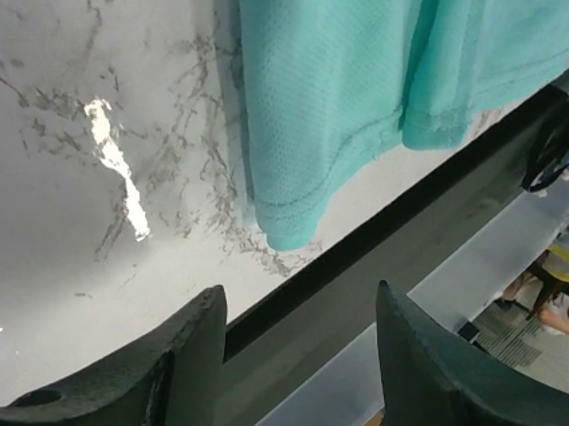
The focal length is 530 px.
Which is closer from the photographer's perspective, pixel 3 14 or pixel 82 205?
pixel 3 14

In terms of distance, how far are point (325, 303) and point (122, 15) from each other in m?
0.22

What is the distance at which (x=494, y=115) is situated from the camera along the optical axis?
297mm

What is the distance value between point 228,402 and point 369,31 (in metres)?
0.21

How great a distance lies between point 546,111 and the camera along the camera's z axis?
35.9cm

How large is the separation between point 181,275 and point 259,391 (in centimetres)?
15.5

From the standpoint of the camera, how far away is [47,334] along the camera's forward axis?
0.15 metres

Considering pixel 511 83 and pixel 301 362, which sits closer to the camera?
pixel 511 83

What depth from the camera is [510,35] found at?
20.2 centimetres

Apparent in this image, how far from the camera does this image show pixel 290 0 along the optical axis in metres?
0.12

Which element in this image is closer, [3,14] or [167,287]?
[3,14]

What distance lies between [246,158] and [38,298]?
70mm

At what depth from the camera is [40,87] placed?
0.10m

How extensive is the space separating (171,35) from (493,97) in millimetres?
152

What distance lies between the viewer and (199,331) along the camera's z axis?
0.11 meters

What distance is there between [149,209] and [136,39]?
0.05 meters

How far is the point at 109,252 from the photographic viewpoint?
148mm

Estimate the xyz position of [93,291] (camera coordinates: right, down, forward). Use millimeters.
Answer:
(-55, 23, 154)

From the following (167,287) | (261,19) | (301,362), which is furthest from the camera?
(301,362)

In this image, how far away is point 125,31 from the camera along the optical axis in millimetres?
108

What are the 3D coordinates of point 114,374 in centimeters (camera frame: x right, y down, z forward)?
(-2.7, 2.6, 8.4)

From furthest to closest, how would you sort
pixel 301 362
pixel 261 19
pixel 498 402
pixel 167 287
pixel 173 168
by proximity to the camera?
pixel 301 362, pixel 167 287, pixel 173 168, pixel 261 19, pixel 498 402

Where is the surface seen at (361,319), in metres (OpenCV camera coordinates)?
(0.053, 0.074, 0.360)
